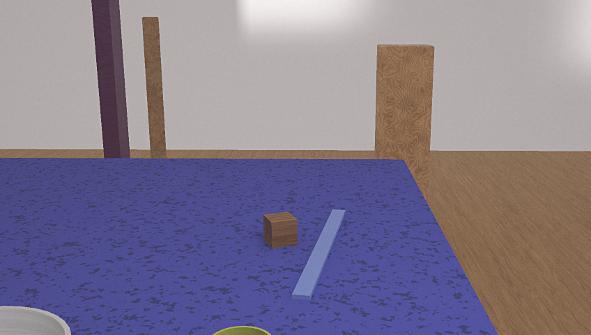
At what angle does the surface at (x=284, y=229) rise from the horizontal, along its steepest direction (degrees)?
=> 90 degrees
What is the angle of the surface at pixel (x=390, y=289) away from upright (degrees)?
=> 90 degrees
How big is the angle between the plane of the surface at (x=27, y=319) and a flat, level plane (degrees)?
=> 75 degrees
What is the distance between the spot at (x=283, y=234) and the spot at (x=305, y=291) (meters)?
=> 0.11 m
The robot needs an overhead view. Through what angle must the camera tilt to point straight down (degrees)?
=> 77 degrees
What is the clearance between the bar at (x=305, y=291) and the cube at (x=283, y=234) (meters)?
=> 0.02 m
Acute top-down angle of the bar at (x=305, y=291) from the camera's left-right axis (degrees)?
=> 79 degrees
